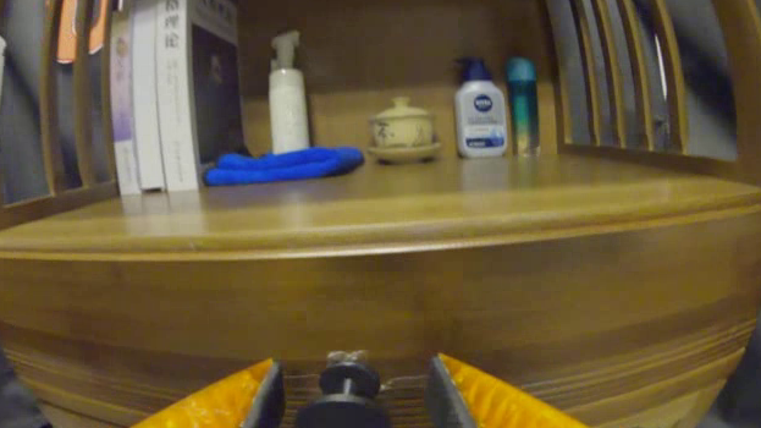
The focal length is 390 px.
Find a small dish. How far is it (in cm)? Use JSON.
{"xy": [413, 152], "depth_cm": 42.2}
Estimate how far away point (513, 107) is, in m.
0.461
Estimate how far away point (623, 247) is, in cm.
14.6
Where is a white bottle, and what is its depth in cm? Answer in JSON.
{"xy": [288, 100], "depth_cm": 45.2}
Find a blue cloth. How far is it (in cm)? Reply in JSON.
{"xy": [315, 162], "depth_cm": 37.0}
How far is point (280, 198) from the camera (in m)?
0.261
